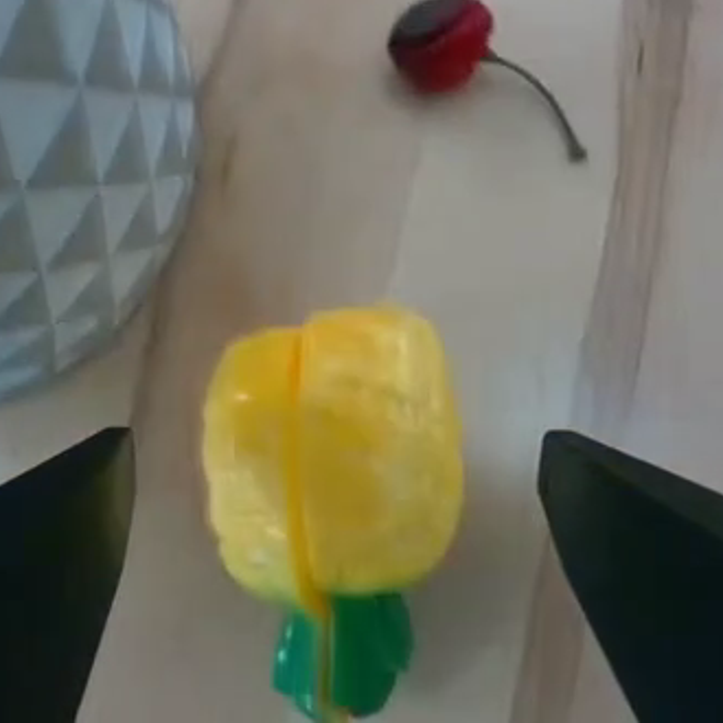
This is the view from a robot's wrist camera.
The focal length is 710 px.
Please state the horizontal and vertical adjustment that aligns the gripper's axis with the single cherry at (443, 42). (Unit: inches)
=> 1.0 in to the right / 2.5 in up
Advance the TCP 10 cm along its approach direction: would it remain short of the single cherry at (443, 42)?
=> no
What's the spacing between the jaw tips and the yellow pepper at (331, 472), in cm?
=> roughly 0.7 cm
